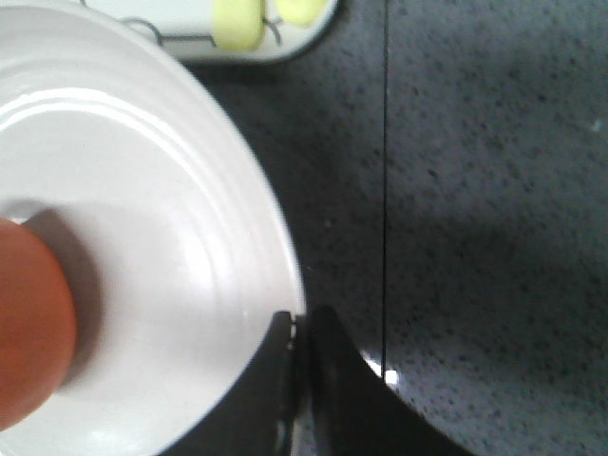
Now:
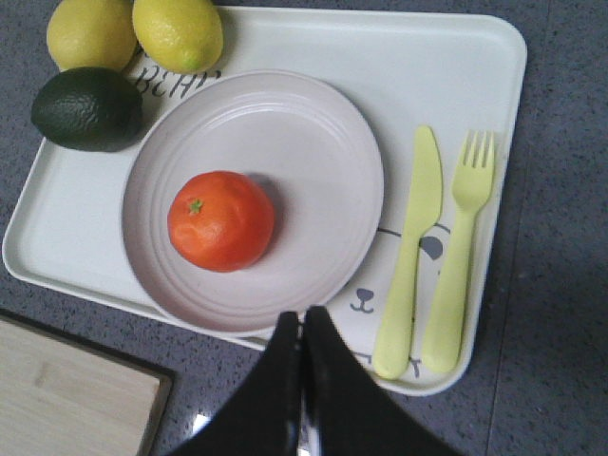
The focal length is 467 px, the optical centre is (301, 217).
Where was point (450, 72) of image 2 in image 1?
out of view
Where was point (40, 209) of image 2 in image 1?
out of view
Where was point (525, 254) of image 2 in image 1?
out of view
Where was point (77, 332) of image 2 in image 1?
out of view
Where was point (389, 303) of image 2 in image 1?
out of view
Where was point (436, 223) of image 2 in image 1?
out of view
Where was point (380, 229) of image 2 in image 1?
out of view
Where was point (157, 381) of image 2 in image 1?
out of view
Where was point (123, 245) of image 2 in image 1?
out of view
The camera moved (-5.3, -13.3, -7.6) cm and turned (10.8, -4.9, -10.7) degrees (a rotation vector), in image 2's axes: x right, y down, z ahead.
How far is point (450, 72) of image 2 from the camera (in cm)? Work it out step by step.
Same point in image 1: out of view, so can't triangulate
Depth by eye ≈ 34.3 cm
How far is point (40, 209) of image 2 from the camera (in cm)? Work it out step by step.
Same point in image 1: out of view, so can't triangulate
Depth by eye ≈ 40.9 cm
